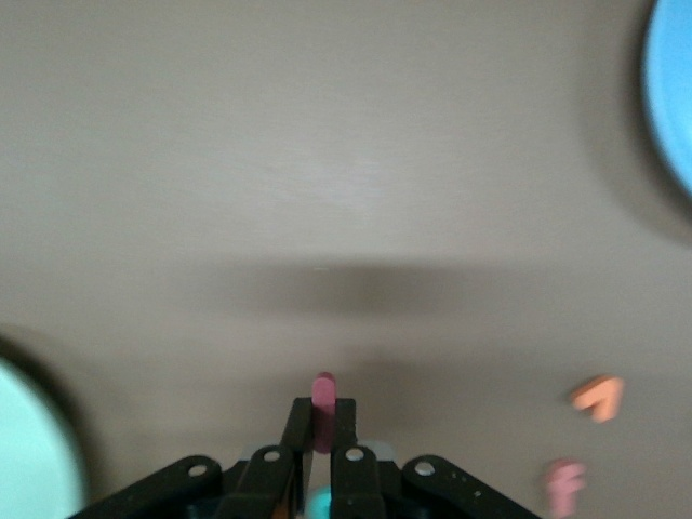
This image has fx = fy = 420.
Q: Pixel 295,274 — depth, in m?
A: 0.241 meters.
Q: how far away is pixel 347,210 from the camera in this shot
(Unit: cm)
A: 23.7 centimeters.
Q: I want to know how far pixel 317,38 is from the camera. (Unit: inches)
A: 9.0 inches.
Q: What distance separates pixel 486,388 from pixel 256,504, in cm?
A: 18.8 centimeters.
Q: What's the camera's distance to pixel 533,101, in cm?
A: 23.1 centimeters.
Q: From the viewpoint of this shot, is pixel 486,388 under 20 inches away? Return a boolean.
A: True
